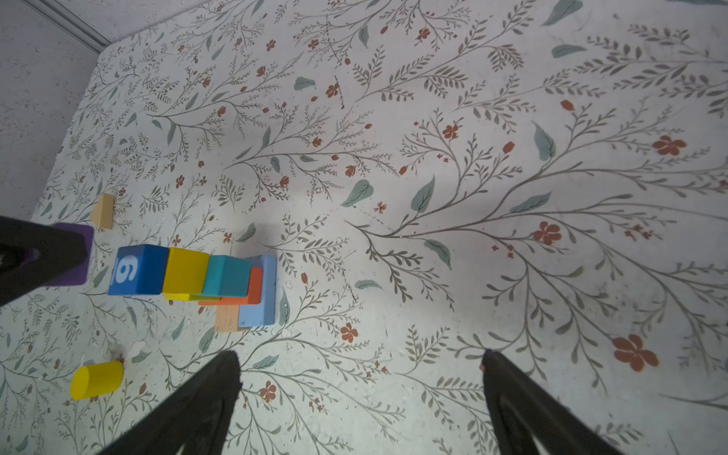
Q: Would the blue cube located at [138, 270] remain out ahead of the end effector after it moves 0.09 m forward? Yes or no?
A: No
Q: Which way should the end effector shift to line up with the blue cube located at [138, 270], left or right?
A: Left, as far as I can tell.
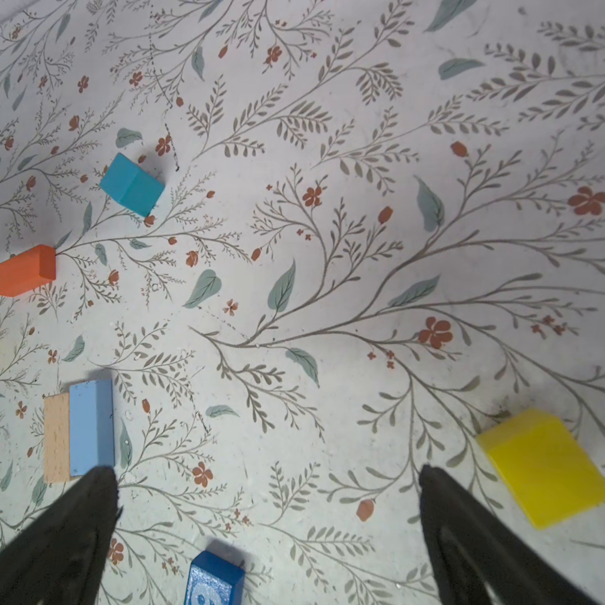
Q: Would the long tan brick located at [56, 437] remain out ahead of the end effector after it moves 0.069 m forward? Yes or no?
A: Yes
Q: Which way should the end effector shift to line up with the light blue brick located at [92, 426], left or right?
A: Left, as far as I can tell.
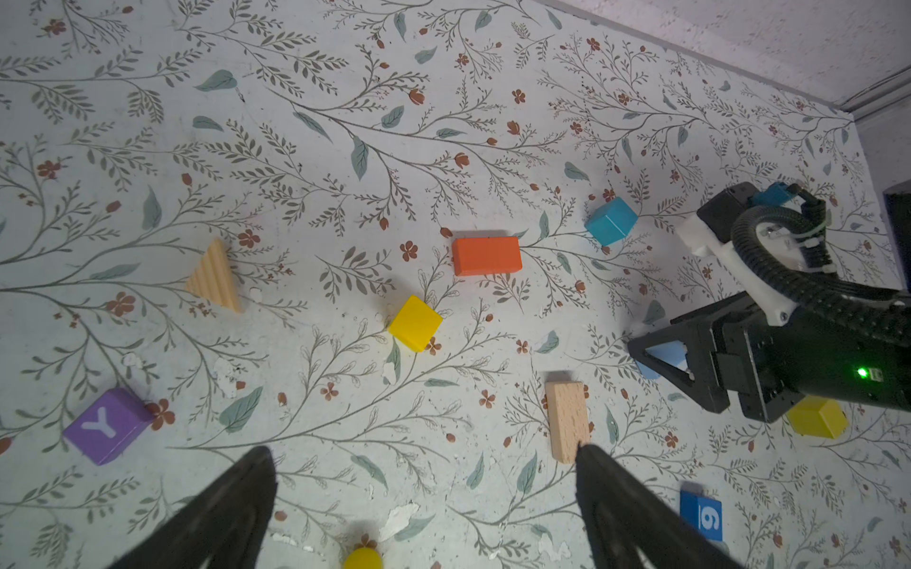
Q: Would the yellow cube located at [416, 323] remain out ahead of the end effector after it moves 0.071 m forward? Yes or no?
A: Yes
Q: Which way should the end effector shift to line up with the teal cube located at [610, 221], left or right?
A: Right, as far as I can tell.
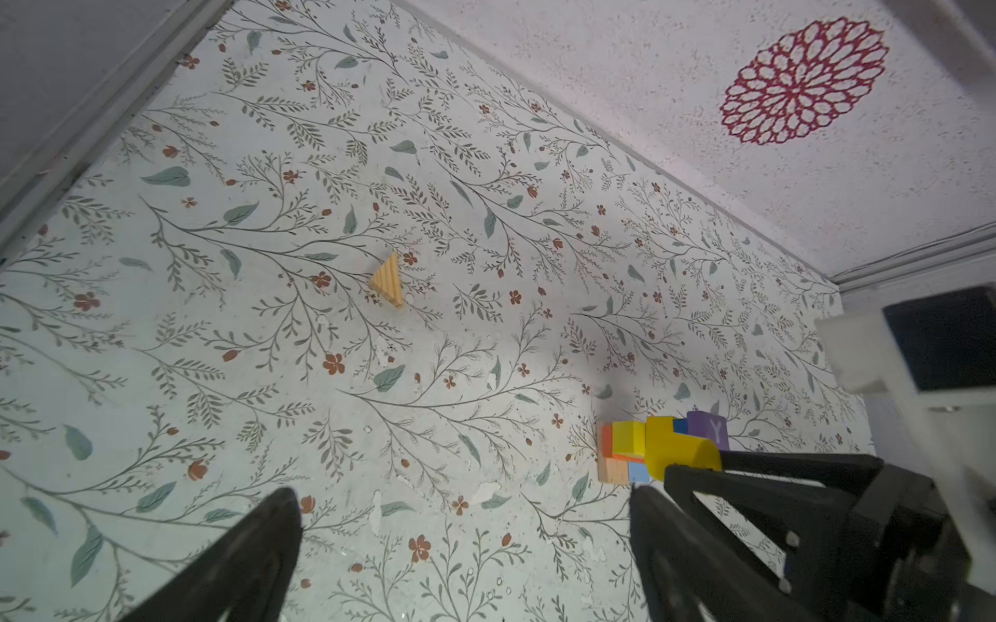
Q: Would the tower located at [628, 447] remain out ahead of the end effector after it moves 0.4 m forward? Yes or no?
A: No
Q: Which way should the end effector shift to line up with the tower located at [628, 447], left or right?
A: Right, as far as I can tell.
